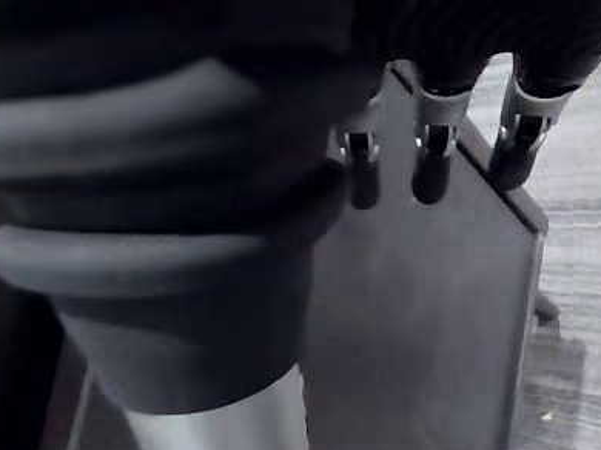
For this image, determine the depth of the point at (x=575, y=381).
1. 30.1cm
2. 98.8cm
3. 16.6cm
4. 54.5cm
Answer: 4
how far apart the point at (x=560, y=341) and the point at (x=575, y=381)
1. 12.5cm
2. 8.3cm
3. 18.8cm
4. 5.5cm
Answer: 4
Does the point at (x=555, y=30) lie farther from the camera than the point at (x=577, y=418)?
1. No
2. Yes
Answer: 1
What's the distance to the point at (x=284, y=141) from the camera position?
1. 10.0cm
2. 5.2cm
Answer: 2
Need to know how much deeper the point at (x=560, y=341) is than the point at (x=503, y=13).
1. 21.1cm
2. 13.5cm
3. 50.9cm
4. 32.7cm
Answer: 3
